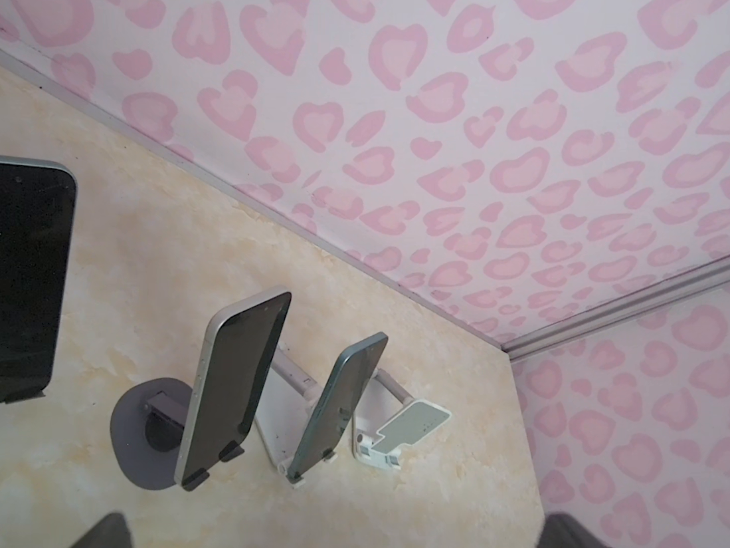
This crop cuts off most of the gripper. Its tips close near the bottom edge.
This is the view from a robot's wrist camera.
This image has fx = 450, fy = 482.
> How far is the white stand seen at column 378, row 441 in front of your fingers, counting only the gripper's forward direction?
~31.9 cm
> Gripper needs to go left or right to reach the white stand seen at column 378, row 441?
Right
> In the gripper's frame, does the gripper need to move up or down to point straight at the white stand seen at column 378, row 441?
Down
